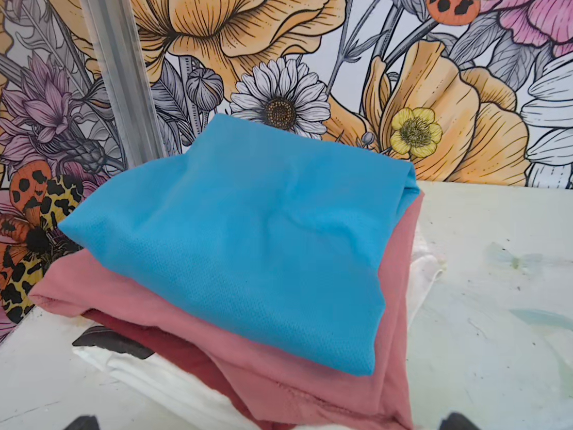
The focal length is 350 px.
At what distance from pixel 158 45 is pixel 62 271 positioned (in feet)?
1.027

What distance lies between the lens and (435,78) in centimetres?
40.4

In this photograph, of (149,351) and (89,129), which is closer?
(149,351)

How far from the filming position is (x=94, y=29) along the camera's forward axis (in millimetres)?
398

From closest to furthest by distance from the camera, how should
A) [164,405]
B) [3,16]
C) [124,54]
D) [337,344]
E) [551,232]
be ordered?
1. [337,344]
2. [164,405]
3. [3,16]
4. [551,232]
5. [124,54]

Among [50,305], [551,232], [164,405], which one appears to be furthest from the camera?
[551,232]

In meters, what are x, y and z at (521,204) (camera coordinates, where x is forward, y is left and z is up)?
(0.379, -0.246, 0.009)

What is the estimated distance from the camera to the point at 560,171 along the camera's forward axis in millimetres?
429

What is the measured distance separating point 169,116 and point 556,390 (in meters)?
0.481

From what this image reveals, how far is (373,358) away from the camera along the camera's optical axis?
0.154 metres

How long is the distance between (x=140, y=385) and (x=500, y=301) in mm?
269

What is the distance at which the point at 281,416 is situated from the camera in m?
0.169

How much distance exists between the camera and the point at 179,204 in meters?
0.206

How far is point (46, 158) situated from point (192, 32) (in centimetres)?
21.3

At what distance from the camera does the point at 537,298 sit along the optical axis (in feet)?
0.905

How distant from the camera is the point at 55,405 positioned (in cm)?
20.9

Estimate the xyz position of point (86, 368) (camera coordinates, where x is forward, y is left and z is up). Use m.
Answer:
(0.229, 0.139, -0.101)

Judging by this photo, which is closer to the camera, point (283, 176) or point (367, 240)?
point (367, 240)

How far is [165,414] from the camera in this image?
0.205 metres

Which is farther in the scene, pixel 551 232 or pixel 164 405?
pixel 551 232

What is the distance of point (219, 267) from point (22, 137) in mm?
273

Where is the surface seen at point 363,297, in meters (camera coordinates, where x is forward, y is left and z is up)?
(0.171, -0.038, -0.039)

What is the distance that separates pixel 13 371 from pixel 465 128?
0.487 metres
